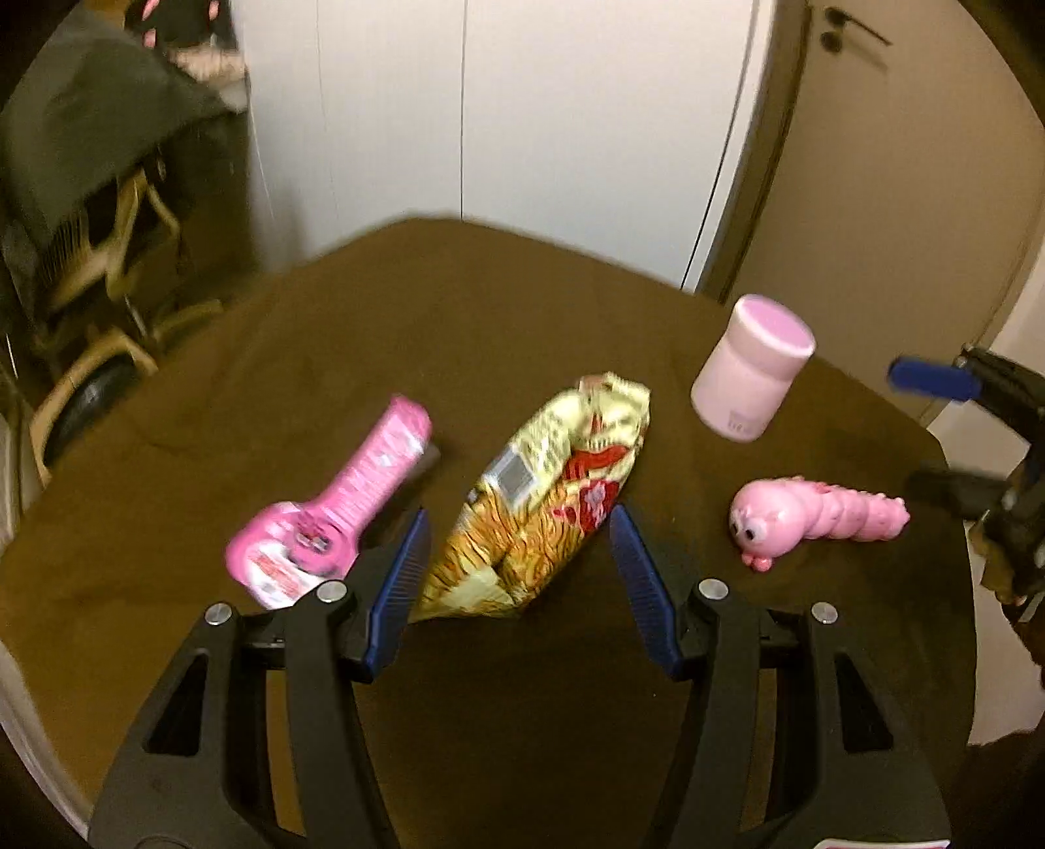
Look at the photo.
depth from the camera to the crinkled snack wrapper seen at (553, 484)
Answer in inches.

5.6

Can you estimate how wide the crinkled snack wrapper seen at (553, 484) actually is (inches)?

1.7

